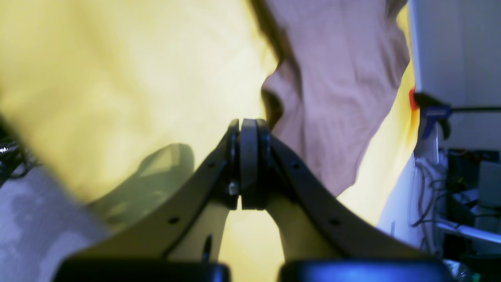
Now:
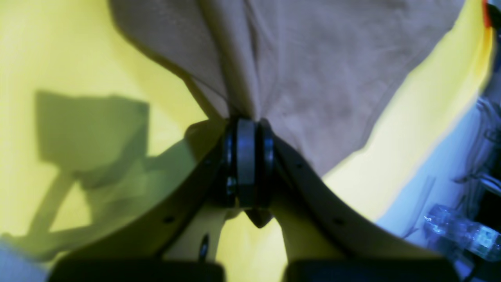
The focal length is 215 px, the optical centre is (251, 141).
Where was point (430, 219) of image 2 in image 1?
hidden
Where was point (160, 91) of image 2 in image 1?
hidden
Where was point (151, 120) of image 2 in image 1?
hidden
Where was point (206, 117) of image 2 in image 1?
hidden
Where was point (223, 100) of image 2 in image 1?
hidden
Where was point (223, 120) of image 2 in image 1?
hidden
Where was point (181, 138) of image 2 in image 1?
hidden
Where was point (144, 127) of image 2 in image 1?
hidden
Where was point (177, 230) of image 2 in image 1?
on the gripper
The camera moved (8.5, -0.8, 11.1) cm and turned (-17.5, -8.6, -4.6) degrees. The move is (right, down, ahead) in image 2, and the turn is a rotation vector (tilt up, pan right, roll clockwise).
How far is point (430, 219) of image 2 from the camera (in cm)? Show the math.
In image 1: hidden, so can't triangulate
Depth by eye ≈ 50.7 cm
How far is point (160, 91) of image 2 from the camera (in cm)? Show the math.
In image 1: hidden, so can't triangulate
Depth by eye ≈ 10.5 cm
